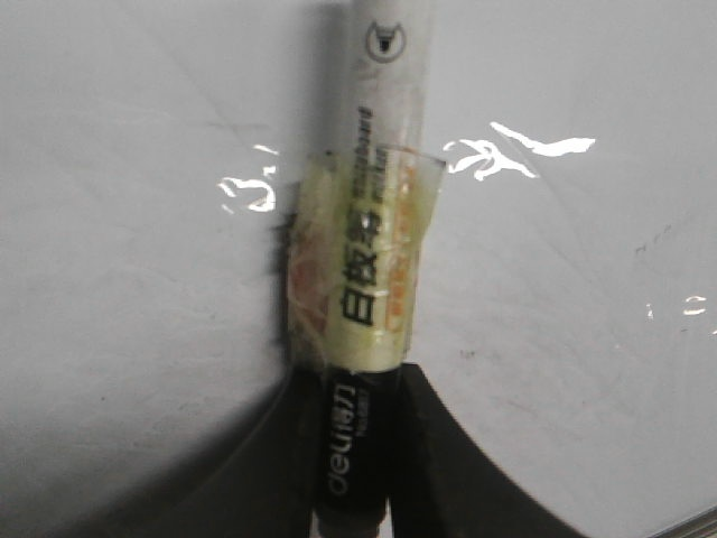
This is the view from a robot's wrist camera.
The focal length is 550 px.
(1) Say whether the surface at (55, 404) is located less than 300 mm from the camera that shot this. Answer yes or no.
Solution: yes
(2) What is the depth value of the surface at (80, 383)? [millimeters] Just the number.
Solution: 109
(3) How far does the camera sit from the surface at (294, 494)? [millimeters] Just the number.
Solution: 69
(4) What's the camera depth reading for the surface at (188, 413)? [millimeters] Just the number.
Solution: 118
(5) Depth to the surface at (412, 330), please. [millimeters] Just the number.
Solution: 134
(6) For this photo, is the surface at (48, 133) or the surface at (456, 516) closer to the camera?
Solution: surface at (456, 516)
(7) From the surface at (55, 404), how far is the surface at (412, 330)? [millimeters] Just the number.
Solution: 77
